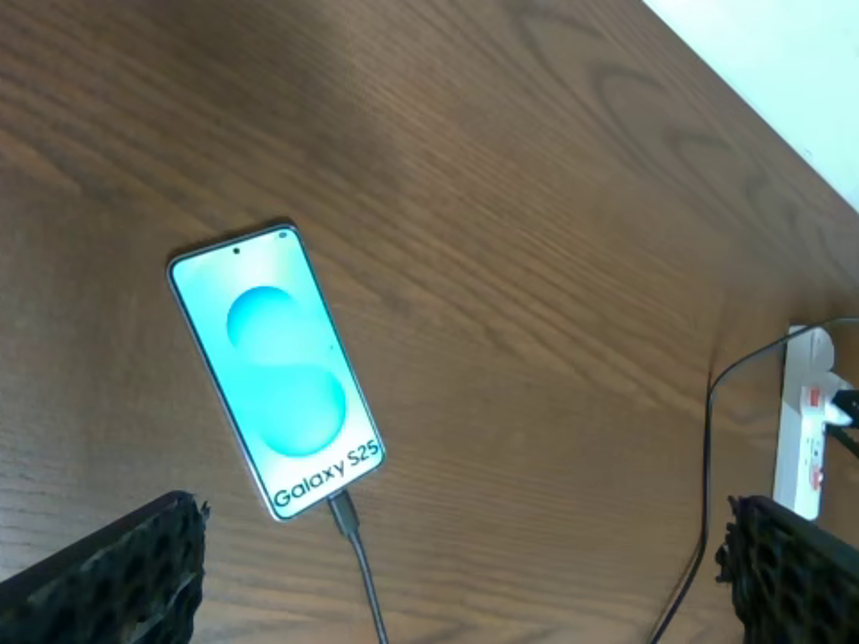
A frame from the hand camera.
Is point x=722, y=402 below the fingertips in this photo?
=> No
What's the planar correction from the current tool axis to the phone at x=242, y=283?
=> Left: 0.113 metres / down: 0.039 metres
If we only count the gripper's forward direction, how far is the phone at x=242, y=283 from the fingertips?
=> 0.202 metres
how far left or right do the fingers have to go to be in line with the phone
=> Left: 0.113 metres
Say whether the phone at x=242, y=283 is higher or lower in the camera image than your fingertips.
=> Higher
